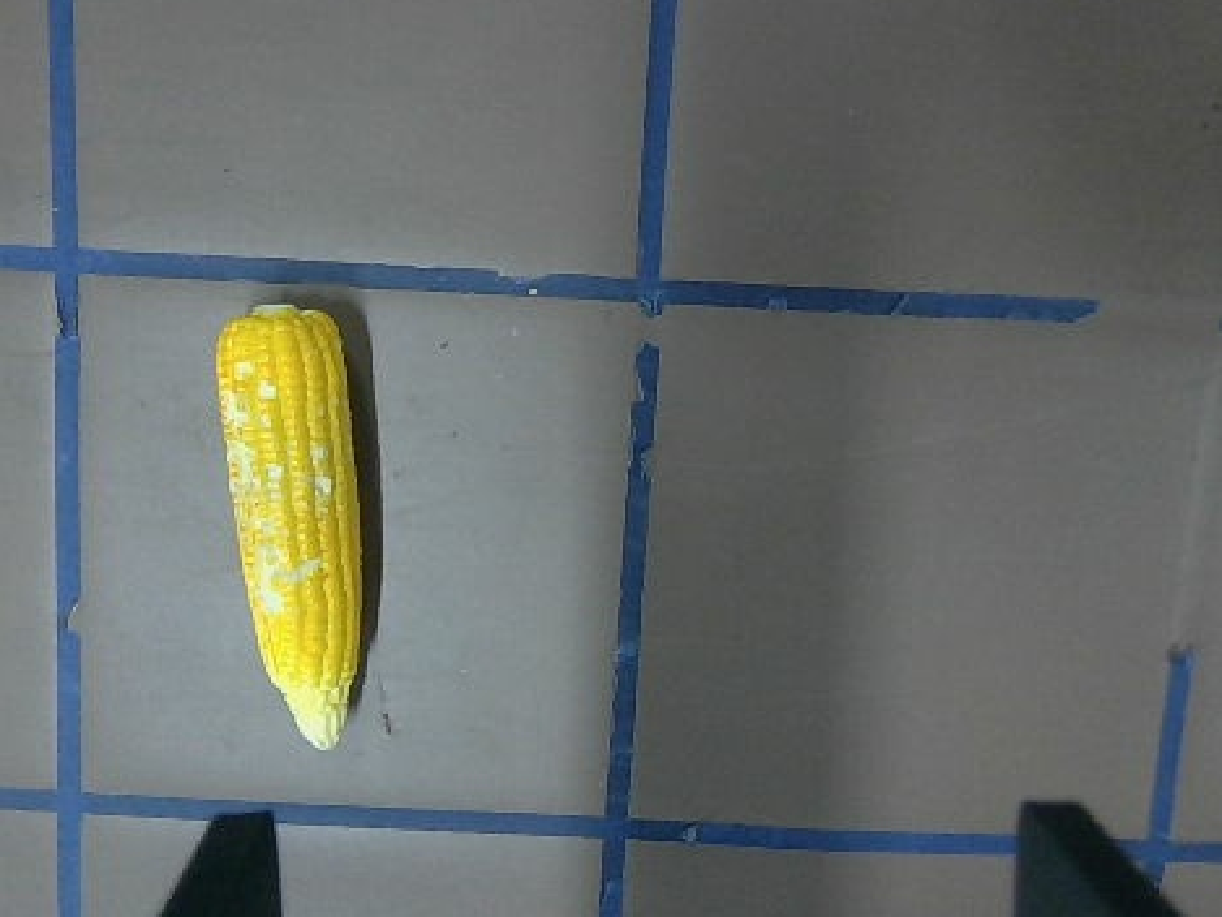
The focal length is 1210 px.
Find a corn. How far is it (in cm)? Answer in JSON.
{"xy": [285, 405], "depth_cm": 45.3}
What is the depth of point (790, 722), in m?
0.523
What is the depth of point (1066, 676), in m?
0.519
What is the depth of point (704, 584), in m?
0.514
